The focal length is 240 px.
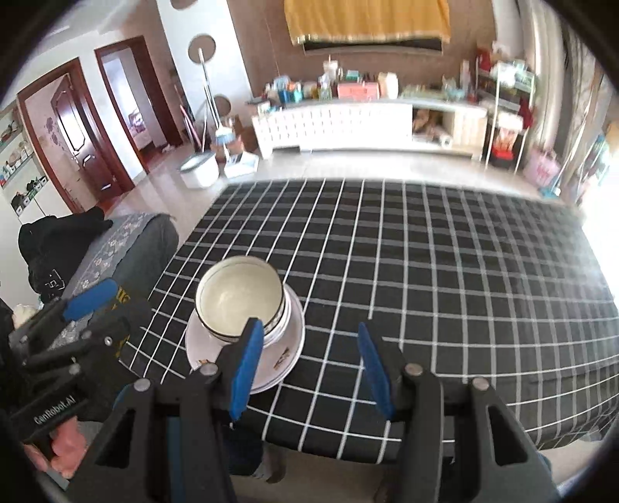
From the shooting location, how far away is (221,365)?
8.1cm

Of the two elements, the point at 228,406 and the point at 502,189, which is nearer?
the point at 228,406

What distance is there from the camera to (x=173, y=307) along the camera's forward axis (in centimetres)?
42.3

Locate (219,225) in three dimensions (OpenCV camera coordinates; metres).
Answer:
(-0.229, -0.092, 0.562)

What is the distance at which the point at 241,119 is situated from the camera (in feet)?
6.156

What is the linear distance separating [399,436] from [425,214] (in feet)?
1.407

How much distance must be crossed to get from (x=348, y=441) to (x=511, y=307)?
34.2 centimetres

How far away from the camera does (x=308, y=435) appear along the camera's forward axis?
9.77 inches

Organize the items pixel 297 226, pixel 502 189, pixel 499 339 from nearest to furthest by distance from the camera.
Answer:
pixel 499 339 < pixel 297 226 < pixel 502 189

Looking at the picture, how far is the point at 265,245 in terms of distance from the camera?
19.11 inches

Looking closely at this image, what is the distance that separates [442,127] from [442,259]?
172.8 cm

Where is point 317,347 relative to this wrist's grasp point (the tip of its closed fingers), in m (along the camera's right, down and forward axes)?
(0.008, 0.088, 0.202)

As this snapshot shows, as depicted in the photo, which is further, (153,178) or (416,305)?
(153,178)

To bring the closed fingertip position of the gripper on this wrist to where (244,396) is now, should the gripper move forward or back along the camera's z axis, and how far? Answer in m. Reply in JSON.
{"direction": "back", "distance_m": 0.051}

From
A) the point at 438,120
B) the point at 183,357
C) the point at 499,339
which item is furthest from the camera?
the point at 438,120

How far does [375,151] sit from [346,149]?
22.4 centimetres

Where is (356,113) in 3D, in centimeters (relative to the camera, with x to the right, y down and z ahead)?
(31.6, -102.5, 137.4)

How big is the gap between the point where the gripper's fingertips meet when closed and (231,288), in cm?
18.5

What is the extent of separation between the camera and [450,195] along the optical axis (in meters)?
0.496

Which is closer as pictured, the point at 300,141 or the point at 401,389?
the point at 401,389

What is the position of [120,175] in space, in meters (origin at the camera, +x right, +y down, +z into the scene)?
(-2.308, -1.052, 2.042)

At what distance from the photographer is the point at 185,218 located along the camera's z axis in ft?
4.805

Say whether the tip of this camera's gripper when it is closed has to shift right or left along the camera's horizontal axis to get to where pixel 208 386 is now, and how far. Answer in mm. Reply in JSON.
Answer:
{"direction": "left", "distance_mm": 36}

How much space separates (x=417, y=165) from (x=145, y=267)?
1.622 metres

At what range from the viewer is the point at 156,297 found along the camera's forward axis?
0.446m

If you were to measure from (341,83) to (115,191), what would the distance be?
9.470 ft

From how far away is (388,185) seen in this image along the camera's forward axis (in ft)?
1.815
